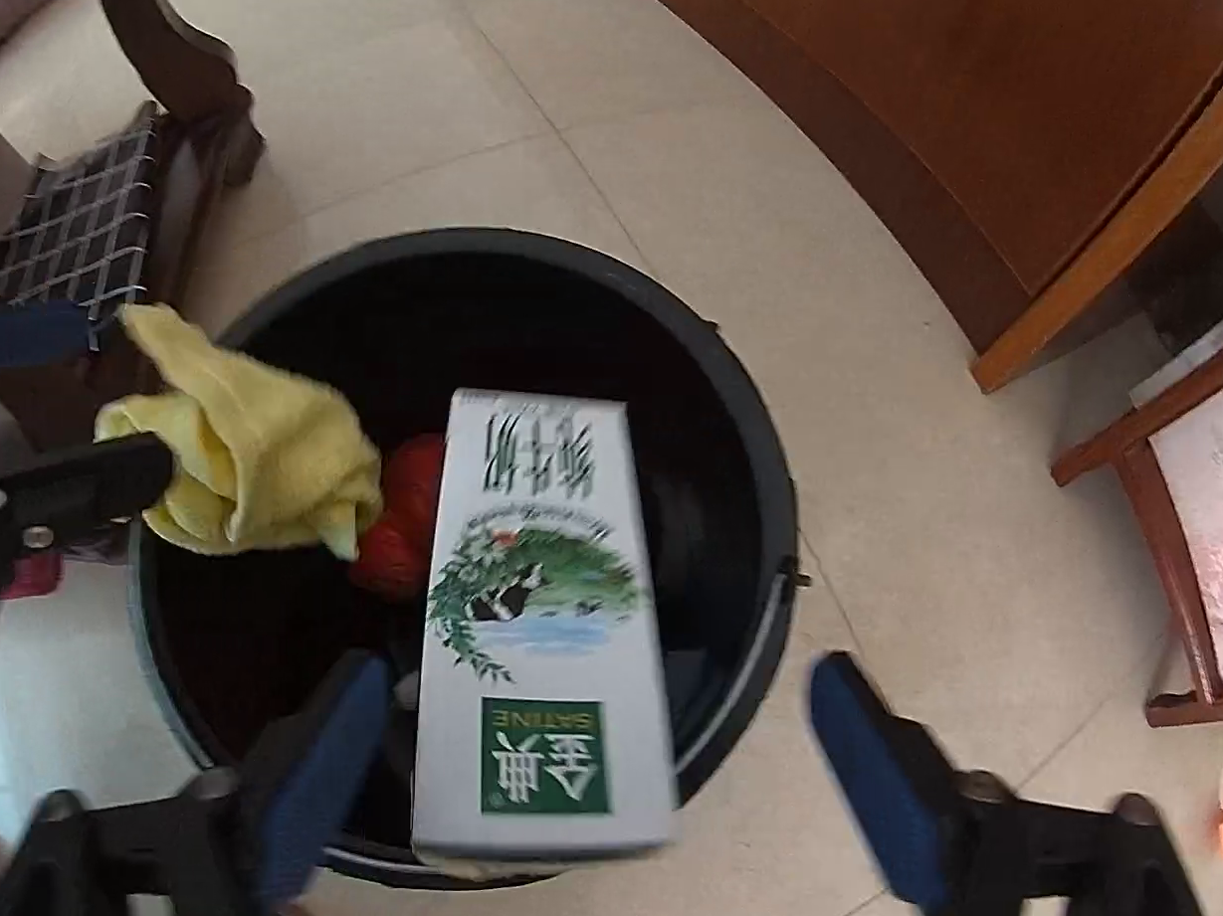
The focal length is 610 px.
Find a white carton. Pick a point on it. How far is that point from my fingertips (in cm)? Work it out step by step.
Where the fingertips would meet: at (599, 660), depth ≈ 12.9 cm
White carton: at (540, 558), depth ≈ 15.7 cm
Ahead = object depth - fingertip depth = 15.7 - 12.9 = 2.8 cm
Right of the fingertips ≈ -1.5 cm
Down from the fingertips ≈ -1.9 cm
Distance = √(ahead² + right² + down²) = √(2.8² + (-1.5)² + (-1.9)²) = 3.7 cm
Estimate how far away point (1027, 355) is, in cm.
43.3
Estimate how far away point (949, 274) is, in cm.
50.1
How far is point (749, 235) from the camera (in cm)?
54.4
